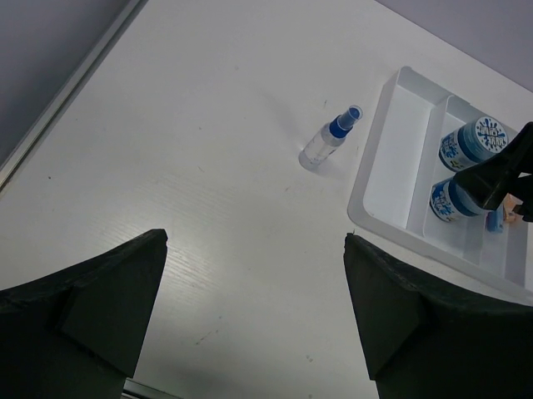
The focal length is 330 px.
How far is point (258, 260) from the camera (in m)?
0.403
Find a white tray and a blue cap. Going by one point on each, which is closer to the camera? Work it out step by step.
White tray: pixel (417, 112), depth ≈ 54.1 cm
Blue cap: pixel (343, 124), depth ≈ 35.6 cm
Comparison: 35.6 < 54.1
Closer: blue cap
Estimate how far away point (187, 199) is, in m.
0.401
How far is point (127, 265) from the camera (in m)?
0.109
